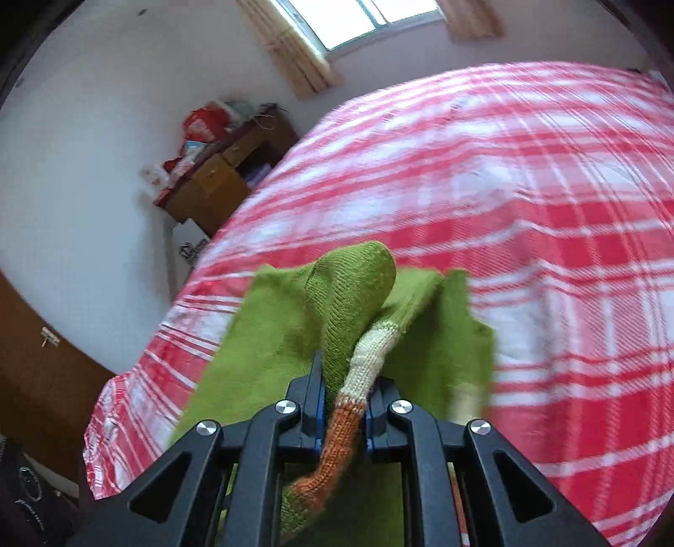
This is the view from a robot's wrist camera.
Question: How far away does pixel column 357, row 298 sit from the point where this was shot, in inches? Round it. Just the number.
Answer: 4

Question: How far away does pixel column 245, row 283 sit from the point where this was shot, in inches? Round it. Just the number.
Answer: 13

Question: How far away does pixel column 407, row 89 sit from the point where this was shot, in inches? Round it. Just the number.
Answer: 27

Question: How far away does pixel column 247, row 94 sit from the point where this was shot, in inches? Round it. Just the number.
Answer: 67

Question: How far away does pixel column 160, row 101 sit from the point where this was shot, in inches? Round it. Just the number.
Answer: 53

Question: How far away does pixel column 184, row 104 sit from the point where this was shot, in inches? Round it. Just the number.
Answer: 61

